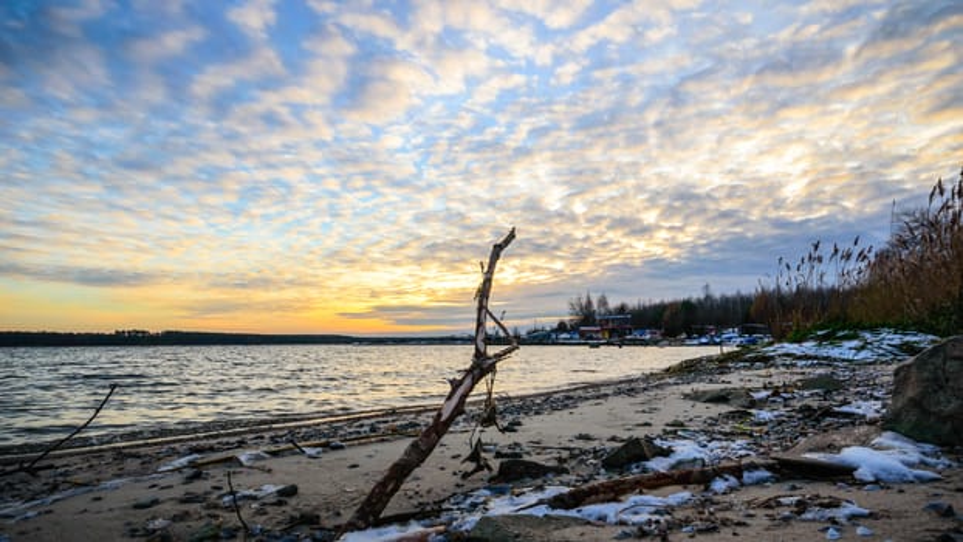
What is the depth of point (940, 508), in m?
2.87
